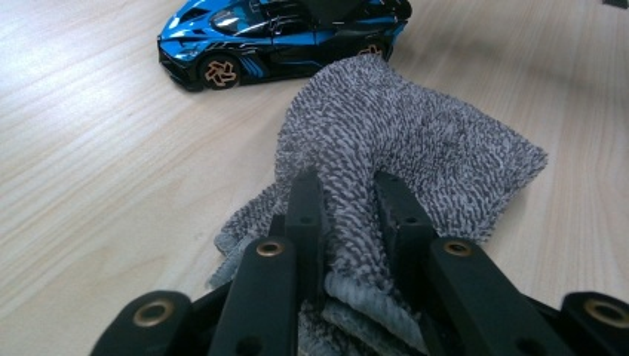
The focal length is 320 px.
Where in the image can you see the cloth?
(414,134)

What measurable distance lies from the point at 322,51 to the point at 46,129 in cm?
15.0

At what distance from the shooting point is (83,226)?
0.133 metres

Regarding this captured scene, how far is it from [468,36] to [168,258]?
258 mm

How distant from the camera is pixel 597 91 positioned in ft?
0.723

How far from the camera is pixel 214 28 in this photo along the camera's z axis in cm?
18.3

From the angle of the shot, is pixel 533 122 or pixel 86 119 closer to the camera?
pixel 86 119

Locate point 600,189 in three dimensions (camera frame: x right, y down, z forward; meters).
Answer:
(0.151, 0.006, 0.169)

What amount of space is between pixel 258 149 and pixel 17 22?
7.47 inches

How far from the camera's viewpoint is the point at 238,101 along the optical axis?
18.3 centimetres

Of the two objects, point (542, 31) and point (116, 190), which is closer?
point (116, 190)

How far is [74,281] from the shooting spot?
12.0 centimetres

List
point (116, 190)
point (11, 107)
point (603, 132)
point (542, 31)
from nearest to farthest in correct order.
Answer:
point (116, 190) → point (11, 107) → point (603, 132) → point (542, 31)

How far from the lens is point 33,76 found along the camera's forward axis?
0.181 m

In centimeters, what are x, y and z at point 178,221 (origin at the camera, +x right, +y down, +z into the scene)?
(-5.8, 1.9, 13.8)

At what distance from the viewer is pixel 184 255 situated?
12.9 centimetres

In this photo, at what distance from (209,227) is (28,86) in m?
0.138

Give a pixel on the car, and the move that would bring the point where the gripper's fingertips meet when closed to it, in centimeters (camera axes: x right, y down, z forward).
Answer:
(275, 34), offset (-3.2, -8.8, 6.8)

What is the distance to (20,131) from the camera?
0.516ft
